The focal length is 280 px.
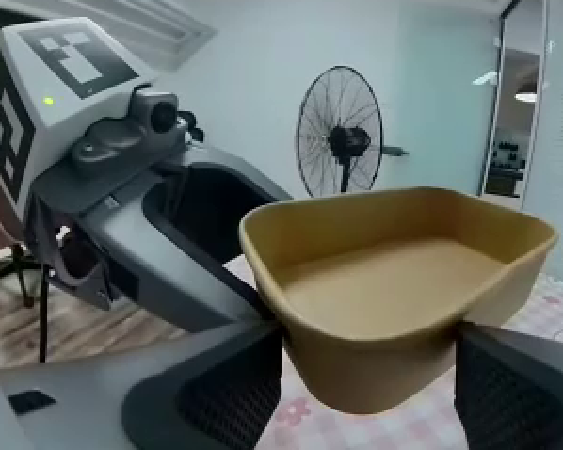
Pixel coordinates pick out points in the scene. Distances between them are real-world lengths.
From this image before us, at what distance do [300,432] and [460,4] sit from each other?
2820 millimetres

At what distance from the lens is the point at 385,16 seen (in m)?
1.909

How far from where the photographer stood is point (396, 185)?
2259mm

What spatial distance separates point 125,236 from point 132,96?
81 mm

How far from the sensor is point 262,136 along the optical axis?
265.2 centimetres

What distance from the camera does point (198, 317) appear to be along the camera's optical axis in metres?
0.116

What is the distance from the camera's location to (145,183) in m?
0.150

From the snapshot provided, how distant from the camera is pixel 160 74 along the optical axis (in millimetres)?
2807

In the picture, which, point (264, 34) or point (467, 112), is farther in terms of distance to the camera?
point (264, 34)

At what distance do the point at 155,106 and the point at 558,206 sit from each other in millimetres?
1406

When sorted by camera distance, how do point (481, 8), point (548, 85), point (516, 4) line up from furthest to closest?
point (481, 8), point (516, 4), point (548, 85)

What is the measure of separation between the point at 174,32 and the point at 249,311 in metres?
3.441

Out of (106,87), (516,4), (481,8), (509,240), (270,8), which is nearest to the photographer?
(509,240)

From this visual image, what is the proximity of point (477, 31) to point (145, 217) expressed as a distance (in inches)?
106.21

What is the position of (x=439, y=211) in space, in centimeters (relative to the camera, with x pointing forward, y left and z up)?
(15.1, -9.3, 0.6)

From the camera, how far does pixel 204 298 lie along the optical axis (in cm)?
11.5

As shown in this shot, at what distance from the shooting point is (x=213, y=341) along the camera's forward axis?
3.09 inches

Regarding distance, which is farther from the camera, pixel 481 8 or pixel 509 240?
pixel 481 8

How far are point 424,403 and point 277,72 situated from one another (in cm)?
269.2

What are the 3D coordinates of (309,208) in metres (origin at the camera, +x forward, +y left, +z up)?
(0.141, -0.013, 0.008)

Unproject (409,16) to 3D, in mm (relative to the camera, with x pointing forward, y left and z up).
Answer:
(1825, -981, 1757)

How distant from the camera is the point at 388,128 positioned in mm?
2152

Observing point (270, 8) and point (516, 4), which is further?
point (270, 8)
